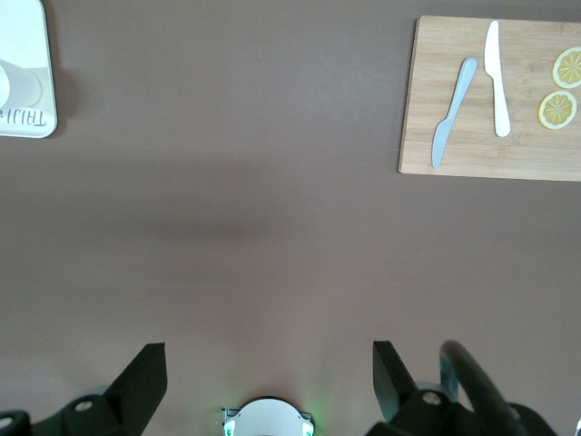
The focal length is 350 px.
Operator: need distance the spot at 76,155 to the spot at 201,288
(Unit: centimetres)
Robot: 31.3 centimetres
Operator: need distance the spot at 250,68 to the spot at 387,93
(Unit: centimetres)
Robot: 22.1 centimetres
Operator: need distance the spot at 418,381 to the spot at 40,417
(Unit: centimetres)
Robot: 79.2 centimetres
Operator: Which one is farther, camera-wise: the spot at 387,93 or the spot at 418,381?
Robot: That would be the spot at 418,381.
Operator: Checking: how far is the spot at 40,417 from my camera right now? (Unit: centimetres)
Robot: Its depth is about 73.5 centimetres.
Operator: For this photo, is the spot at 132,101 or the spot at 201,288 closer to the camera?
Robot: The spot at 132,101 is nearer.
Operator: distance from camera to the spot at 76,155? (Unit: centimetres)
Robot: 58.7 centimetres.
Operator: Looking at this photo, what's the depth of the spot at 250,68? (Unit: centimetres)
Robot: Around 55.0 centimetres.
